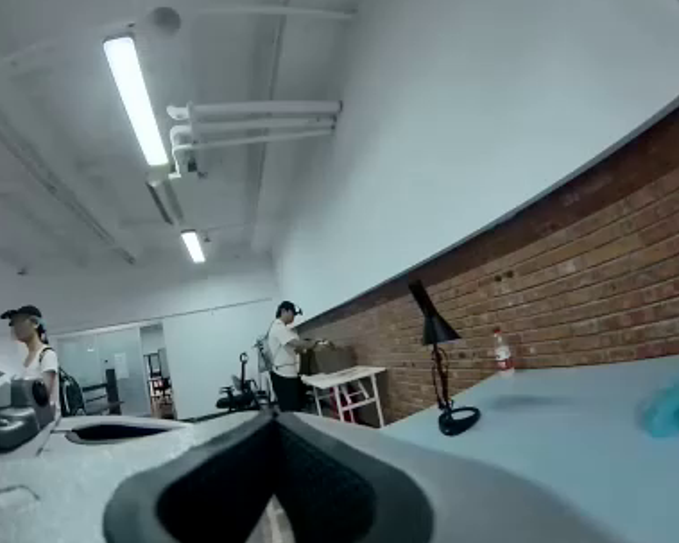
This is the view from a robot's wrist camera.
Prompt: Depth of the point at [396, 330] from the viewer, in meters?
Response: 2.148 meters

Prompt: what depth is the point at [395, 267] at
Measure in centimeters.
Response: 183.0 centimeters

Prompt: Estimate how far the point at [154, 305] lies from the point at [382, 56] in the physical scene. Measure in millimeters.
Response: 5171 millimeters

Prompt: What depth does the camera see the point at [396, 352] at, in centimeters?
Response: 218.8 centimeters

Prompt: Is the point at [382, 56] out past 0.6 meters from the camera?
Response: yes

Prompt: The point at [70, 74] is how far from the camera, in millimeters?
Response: 1146 millimeters

